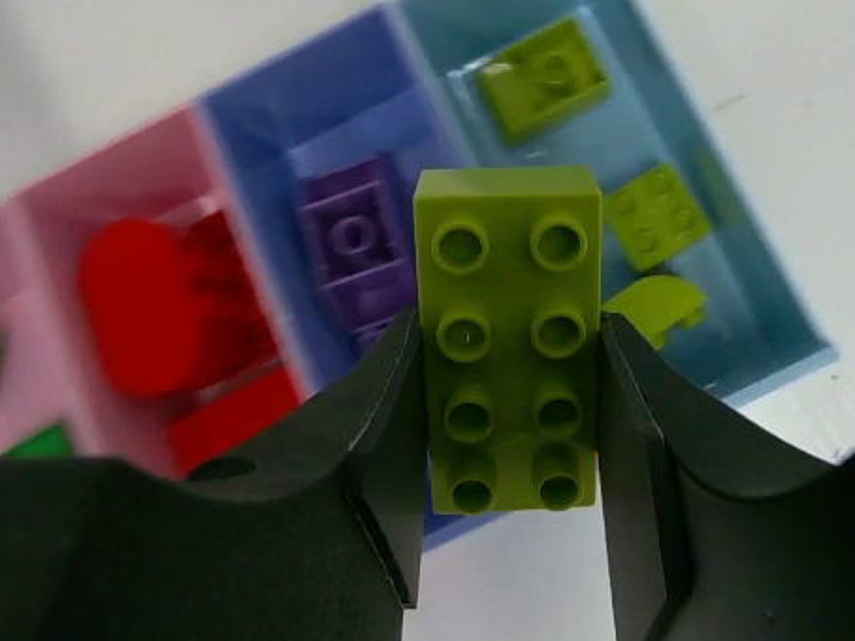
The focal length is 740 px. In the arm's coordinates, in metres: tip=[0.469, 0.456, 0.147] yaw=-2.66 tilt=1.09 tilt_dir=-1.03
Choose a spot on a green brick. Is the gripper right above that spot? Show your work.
Green brick: pixel (507, 238)
Going straight down, the gripper lands at: (513, 326)
Error right in the picture ~ 0.002 m
Error up in the picture ~ 0.013 m
Picture right, in the arm's axes = (cos(yaw), sin(yaw)) = (cos(-2.66), sin(-2.66)) = (-0.886, -0.463)
Picture up, in the arm's axes = (-sin(yaw), cos(yaw)) = (0.463, -0.886)
Move = error right * picture right + error up * picture up = 0.002 * (-0.886, -0.463) + 0.013 * (0.463, -0.886) = (0.004, -0.012) m
New position = tip + move = (0.469, 0.456) + (0.004, -0.012) = (0.473, 0.444) m
Distance to move = sqrt(0.004**2 + (-0.012)**2) = 0.013 m
Lined up (within 0.02 m)? 0.013 < 0.02, so yes
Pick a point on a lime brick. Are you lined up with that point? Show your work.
Lime brick: pixel (654, 217)
Going straight down, the gripper lands at: (513, 326)
Error right in the picture ~ 0.038 m
Error up in the picture ~ 0.050 m
Picture right, in the arm's axes = (cos(yaw), sin(yaw)) = (cos(-2.66), sin(-2.66)) = (-0.886, -0.463)
Picture up, in the arm's axes = (-sin(yaw), cos(yaw)) = (0.463, -0.886)
Move = error right * picture right + error up * picture up = 0.038 * (-0.886, -0.463) + 0.050 * (0.463, -0.886) = (-0.011, -0.062) m
New position = tip + move = (0.469, 0.456) + (-0.011, -0.062) = (0.458, 0.394) m
Distance to move = sqrt((-0.011)**2 + (-0.062)**2) = 0.063 m
Lined up (within 0.02 m)? 0.063 >= 0.02, so no
